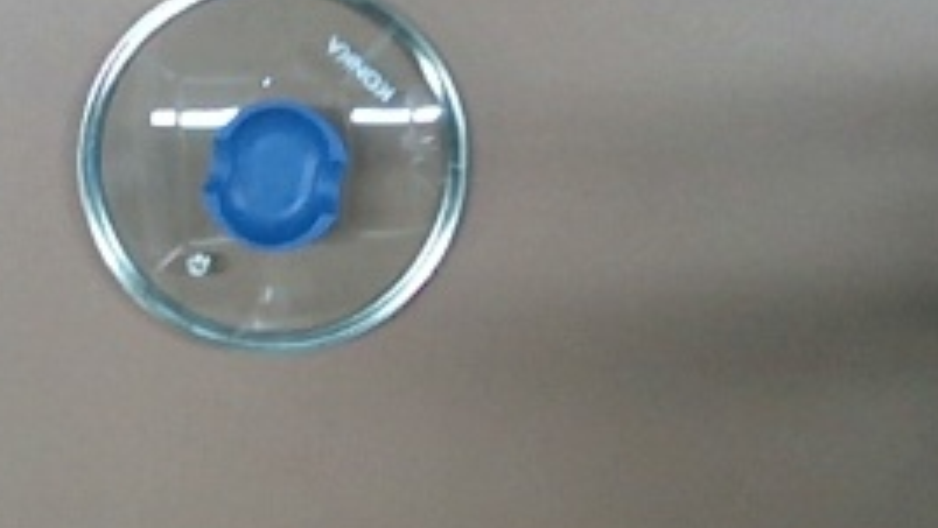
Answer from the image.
1. Grasp planning: width of the blue knob at (278,159)? Report lengths in meters. Reply in plain English.
Around 0.05 m, I'd say.
2. What depth would a depth sensor at the camera report for the blue knob at (278,159)? Report lengths in meters. Reply in plain English.
That's 0.55 m.
